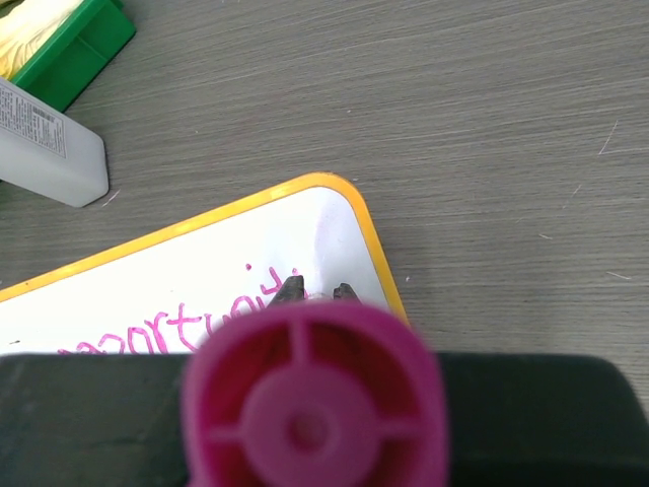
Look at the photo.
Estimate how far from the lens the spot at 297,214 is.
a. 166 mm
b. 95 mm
a.
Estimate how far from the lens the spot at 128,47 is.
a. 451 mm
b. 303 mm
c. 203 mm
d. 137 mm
a.
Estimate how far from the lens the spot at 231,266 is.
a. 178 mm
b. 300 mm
a.
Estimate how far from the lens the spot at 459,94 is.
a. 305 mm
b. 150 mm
a.
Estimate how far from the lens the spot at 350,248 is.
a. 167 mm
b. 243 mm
a.
